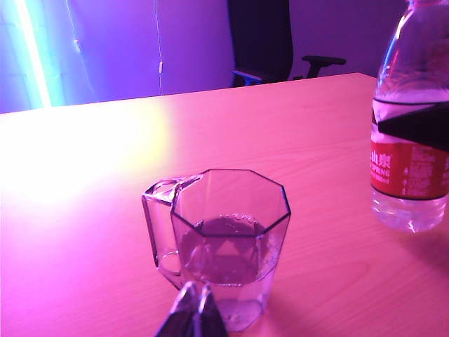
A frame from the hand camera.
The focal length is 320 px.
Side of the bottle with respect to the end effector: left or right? The bottle? right.
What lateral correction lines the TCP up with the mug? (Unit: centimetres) About 0.8cm right.
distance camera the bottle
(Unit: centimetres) 27.2cm.
